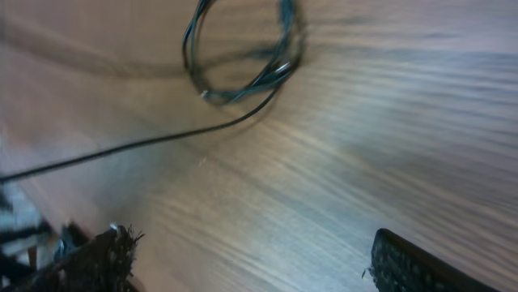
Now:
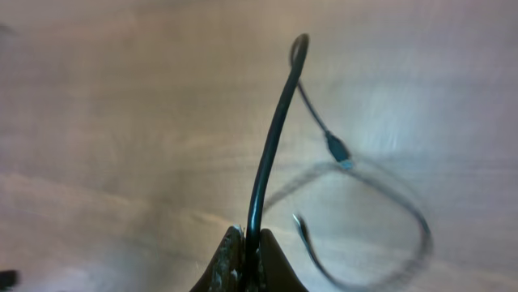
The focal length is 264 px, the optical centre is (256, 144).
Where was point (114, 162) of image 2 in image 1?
[129, 15]
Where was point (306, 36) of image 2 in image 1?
out of view
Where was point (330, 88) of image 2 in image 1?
out of view
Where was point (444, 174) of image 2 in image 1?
out of view
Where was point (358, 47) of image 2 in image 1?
out of view
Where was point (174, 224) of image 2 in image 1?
[187, 103]
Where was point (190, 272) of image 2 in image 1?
[197, 163]
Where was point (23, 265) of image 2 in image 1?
[44, 117]
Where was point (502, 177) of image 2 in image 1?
out of view
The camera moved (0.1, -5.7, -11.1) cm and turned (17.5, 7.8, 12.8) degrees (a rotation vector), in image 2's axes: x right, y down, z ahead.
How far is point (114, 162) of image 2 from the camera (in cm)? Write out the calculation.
Match in image 1: (129, 15)
Lens distortion: small
With the camera's turn undone = (129, 15) rotated by (-17.5, -7.8, -12.8) degrees = (77, 132)
Disparity in x = 77 - 114 = -37 px
Pixels from centre = 77 - 256 = -179 px
Depth = (focal length * move right - pixels from centre * move ahead) / disparity = (264 * 0.1 - (-179) * (-11.1)) / (-37) = (26.4 - 1986.9) / (-37) = -1960.5 / (-37) = 53.0 cm
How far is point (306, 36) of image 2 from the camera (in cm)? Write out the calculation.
Match in image 1: out of view, so can't triangulate
Depth ~ 39.3 cm
